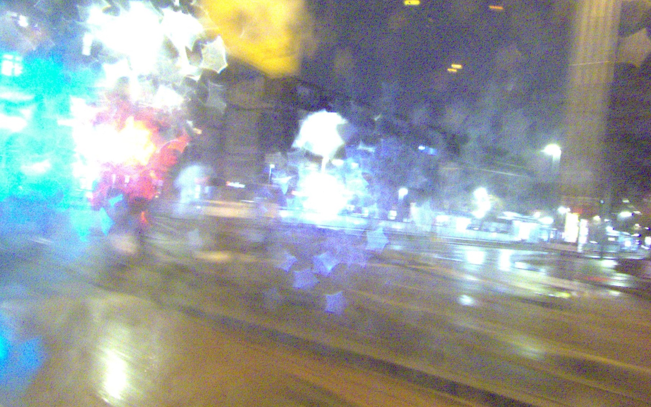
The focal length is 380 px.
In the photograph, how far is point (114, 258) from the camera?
261 inches

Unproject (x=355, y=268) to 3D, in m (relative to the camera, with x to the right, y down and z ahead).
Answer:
(0.71, 1.52, 9.05)

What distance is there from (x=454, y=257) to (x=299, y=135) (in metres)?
29.7

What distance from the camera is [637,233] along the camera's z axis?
82.4 feet

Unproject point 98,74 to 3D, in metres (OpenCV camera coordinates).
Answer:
(-4.16, -2.26, 7.03)

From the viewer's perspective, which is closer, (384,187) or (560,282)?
(560,282)

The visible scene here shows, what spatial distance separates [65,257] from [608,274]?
2236cm

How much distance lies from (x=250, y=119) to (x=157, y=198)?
2574 mm

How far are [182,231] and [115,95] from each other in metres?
8.00

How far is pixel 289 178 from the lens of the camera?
141 feet

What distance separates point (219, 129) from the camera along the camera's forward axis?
46267mm

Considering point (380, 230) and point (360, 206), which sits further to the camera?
point (360, 206)

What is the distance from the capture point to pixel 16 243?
7704 millimetres

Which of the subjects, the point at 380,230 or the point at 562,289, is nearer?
the point at 562,289

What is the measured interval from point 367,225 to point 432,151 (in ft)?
153

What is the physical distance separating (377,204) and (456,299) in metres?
55.5

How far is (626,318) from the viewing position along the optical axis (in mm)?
7086

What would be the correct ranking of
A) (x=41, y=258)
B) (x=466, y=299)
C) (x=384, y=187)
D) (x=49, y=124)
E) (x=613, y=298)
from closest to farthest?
(x=466, y=299) < (x=41, y=258) < (x=613, y=298) < (x=49, y=124) < (x=384, y=187)

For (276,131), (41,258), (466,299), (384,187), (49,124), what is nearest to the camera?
(466,299)

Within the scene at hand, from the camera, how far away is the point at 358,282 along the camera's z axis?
6671mm

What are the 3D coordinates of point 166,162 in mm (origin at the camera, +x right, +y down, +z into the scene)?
(-17061, -4211, 40872)

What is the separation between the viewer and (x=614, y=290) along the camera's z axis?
1307 centimetres

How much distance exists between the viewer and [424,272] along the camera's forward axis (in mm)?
10261
